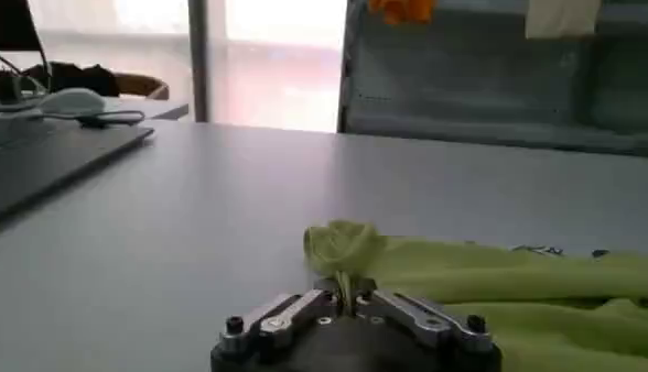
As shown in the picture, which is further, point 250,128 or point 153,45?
point 153,45

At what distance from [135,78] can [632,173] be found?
5.728ft

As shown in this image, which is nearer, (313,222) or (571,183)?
(313,222)

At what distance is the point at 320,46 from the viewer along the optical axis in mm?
1610

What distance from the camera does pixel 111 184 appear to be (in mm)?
359

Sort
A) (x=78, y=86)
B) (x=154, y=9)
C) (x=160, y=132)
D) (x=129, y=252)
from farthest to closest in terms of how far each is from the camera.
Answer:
(x=154, y=9) > (x=78, y=86) > (x=160, y=132) > (x=129, y=252)

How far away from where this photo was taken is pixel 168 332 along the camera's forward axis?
0.182 m

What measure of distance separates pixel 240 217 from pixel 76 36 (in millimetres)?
1945

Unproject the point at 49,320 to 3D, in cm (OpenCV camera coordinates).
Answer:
(-14.2, 7.0, 18.3)

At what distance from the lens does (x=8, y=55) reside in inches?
69.76

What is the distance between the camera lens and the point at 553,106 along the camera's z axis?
1.451 metres

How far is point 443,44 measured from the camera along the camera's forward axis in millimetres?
1394

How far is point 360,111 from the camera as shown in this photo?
1.227 meters

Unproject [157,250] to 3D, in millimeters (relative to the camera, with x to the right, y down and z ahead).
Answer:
(-117, 45, 252)

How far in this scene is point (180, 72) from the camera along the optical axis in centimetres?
174.7

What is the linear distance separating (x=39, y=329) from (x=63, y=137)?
0.361m

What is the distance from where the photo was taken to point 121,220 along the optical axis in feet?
0.952

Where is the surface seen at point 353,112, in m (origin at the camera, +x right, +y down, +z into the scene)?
(0.096, -0.240, 1.205)

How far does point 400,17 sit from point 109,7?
1402 mm

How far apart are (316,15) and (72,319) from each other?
160.7 cm

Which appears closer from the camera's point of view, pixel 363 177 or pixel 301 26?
pixel 363 177

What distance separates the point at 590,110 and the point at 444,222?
1.481 m

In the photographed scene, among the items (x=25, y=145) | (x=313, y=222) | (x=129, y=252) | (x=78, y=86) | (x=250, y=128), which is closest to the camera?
(x=129, y=252)
